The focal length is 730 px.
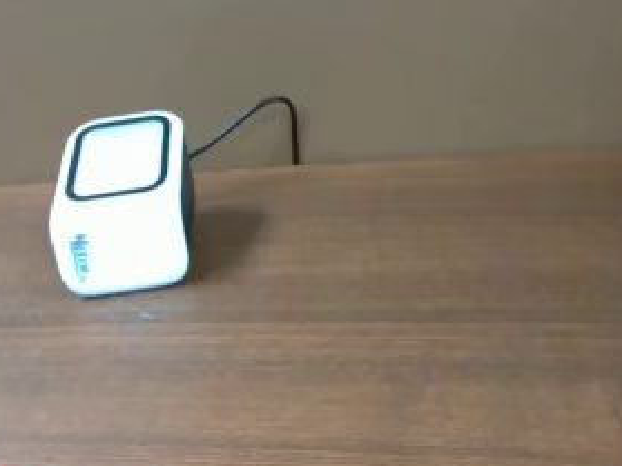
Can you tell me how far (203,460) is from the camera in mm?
354

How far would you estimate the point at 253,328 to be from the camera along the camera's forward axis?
1.446 feet

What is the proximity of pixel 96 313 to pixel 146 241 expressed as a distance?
57mm

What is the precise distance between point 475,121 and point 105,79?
1.061 ft

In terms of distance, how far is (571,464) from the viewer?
319mm

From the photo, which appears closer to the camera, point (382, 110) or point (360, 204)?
point (360, 204)

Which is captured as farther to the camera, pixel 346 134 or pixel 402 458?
pixel 346 134

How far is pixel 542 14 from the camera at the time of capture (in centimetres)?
54.1

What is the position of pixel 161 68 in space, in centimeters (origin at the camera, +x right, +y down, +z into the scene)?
(-12.9, -14.2, 61.7)

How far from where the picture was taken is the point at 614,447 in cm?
32.4

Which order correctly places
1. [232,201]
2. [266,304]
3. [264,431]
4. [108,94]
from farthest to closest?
1. [108,94]
2. [232,201]
3. [266,304]
4. [264,431]

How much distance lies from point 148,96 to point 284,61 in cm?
12.9

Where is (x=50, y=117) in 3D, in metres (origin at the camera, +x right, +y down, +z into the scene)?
(-0.240, -0.107, 0.662)

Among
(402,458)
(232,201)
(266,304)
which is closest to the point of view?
(402,458)

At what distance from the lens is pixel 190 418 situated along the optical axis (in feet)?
1.247

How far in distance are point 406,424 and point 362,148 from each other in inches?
12.58

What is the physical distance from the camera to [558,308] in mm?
415

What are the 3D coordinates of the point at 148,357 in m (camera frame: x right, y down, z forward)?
(-0.095, 0.073, 0.431)

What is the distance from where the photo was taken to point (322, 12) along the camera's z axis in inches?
22.40

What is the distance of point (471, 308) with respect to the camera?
16.79 inches

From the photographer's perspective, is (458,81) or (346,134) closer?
(458,81)

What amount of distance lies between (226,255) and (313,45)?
191mm
